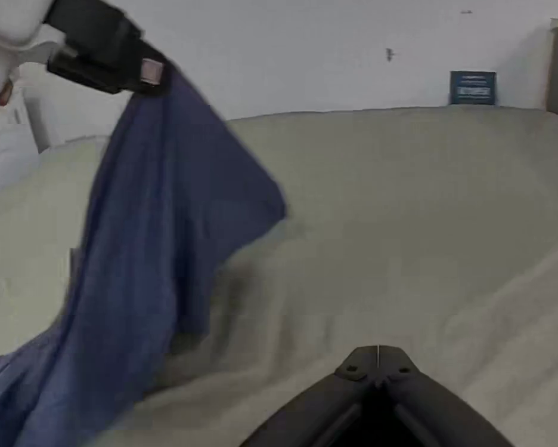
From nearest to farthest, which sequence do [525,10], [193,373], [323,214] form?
[193,373] < [323,214] < [525,10]

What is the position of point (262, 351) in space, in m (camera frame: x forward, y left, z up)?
(0.350, 0.023, -0.135)

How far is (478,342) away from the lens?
28.9cm

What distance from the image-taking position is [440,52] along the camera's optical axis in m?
0.966

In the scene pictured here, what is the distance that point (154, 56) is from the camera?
23.5 cm

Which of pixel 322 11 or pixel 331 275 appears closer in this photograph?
pixel 331 275

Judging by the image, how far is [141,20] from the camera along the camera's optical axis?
1.115 meters

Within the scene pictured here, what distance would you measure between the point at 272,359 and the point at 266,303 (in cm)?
8.2

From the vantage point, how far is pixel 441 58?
3.211 ft

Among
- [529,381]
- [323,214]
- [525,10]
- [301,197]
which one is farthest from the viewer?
[525,10]

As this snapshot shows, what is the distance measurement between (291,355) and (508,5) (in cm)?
124.8

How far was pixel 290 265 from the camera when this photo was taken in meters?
0.456

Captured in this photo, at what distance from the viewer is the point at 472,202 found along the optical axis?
0.490 meters

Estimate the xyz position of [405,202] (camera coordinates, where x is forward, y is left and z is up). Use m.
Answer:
(0.532, -0.208, 0.035)

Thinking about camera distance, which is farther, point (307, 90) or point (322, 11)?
point (307, 90)

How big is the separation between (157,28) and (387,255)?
120.3 cm

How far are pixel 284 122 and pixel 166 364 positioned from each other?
2.855ft

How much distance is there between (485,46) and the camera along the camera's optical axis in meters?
0.911

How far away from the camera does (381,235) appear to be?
0.472 meters

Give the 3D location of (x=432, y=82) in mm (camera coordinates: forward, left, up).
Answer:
(1029, -517, 502)

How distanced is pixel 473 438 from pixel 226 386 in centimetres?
30.7

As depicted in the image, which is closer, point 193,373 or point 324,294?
point 193,373

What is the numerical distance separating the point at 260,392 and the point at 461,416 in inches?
11.06
